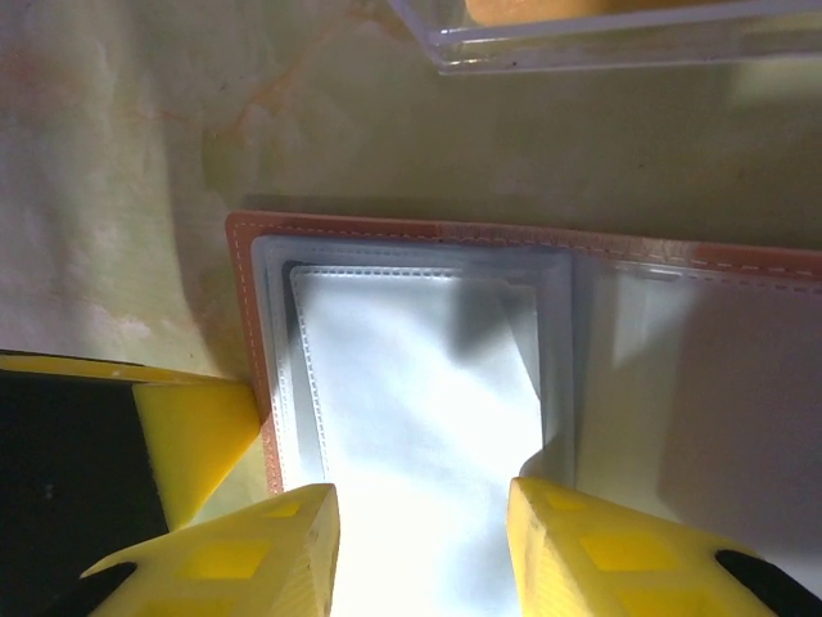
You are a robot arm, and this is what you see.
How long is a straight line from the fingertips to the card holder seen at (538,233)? About 2.1 inches.
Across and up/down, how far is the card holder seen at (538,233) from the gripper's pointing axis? Right by 0.8 inches, up by 1.8 inches.
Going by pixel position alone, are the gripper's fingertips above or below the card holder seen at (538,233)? Below.
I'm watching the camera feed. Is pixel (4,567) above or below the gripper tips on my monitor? Below.
